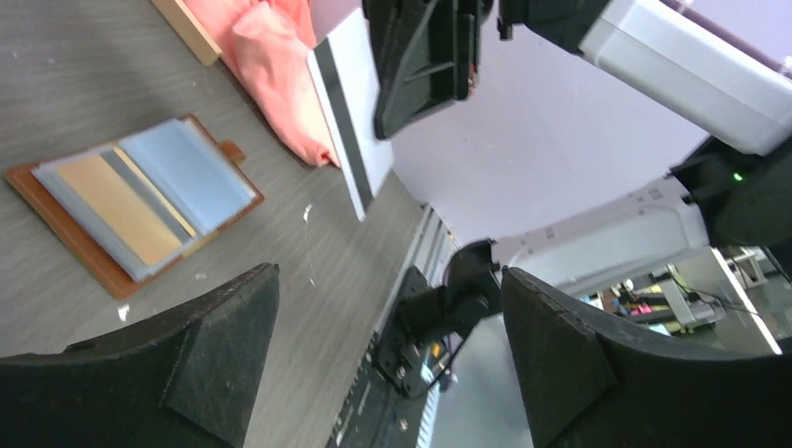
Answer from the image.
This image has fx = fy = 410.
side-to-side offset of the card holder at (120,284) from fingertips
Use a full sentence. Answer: The sideways correction needed to align the end effector with the card holder at (120,284) is 18.3 centimetres to the left.
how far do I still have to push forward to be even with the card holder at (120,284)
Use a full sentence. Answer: The forward distance from the fingertips along the gripper's axis to the card holder at (120,284) is 6.0 centimetres.
